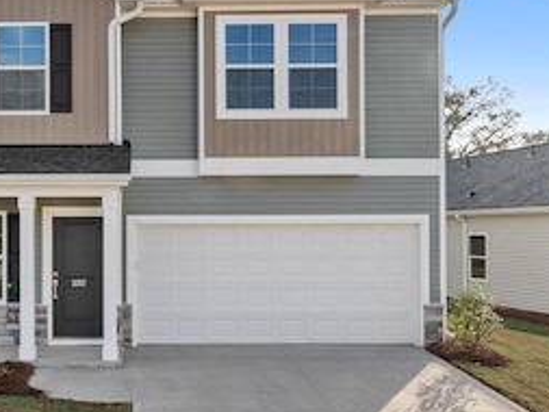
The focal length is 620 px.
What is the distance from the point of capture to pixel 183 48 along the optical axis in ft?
35.3

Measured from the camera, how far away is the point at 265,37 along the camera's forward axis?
10.7 m

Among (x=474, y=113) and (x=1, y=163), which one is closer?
(x=1, y=163)

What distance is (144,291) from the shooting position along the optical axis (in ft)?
34.5

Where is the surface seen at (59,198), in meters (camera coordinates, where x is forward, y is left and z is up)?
(9.81, 3.55, 0.14)

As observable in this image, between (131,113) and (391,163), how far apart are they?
455cm

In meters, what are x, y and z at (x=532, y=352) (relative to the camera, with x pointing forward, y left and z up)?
(12.07, -4.29, -2.56)

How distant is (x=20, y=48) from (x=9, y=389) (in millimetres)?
5566

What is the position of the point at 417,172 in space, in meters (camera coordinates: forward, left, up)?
(11.57, -2.31, 0.56)

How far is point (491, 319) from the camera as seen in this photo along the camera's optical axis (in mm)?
11076

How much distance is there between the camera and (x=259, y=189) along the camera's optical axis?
1090 centimetres

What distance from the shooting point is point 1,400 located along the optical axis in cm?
705

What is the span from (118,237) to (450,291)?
13.4 metres

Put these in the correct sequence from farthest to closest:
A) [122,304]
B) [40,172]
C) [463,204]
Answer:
[463,204], [122,304], [40,172]

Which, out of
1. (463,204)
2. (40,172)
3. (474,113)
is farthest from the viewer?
(474,113)

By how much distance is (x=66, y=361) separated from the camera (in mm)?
8863

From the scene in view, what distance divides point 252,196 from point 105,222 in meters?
2.84

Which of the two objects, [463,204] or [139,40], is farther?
[463,204]

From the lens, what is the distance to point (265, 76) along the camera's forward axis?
35.2 feet

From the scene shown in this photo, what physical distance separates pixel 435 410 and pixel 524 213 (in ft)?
37.4

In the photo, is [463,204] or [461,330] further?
[463,204]

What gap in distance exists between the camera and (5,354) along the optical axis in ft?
29.9

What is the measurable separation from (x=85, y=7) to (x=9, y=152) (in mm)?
2740
